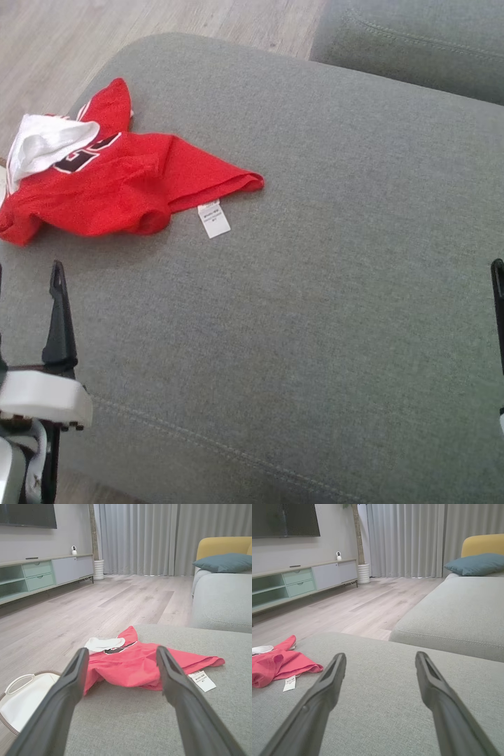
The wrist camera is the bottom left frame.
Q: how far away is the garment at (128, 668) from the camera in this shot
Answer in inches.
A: around 11.6 in
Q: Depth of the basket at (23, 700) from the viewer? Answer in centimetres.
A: around 62.8 cm
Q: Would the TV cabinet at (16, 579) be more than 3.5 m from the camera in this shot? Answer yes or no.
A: no
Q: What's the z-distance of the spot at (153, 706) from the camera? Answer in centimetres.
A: around 25.9 cm
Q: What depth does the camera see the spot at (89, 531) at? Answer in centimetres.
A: around 337.2 cm
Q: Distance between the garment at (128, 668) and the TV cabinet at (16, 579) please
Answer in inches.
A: around 78.5 in
